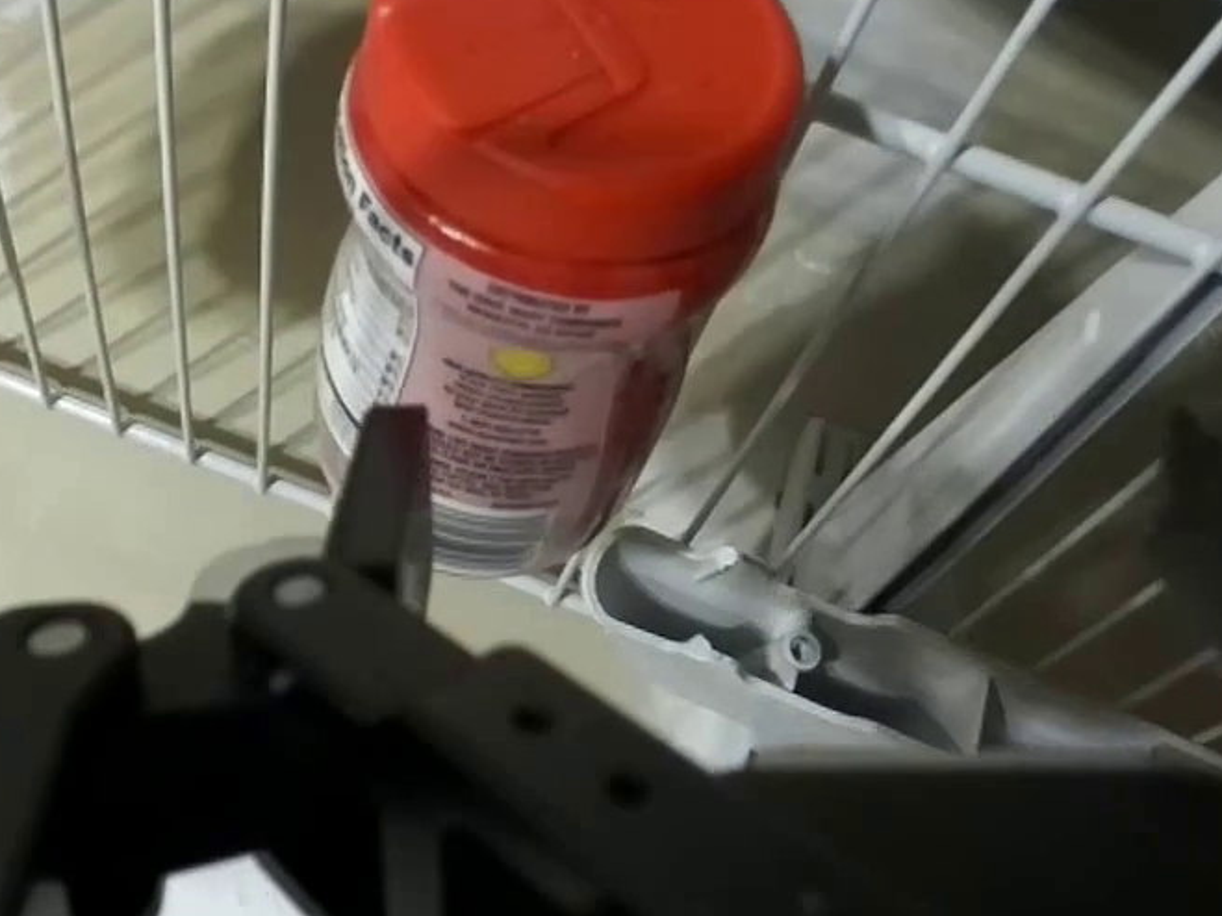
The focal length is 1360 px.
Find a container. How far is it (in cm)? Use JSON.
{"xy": [573, 82], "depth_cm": 18.9}
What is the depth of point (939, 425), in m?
0.333
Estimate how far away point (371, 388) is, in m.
0.234
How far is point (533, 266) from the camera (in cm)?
18.9
